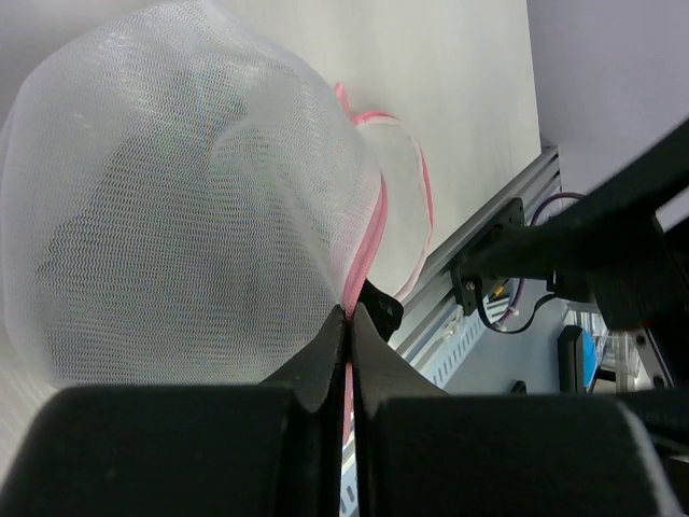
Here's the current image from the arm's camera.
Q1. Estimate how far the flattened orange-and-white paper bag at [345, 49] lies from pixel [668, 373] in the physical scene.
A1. Not found

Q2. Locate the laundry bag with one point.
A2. [183, 194]

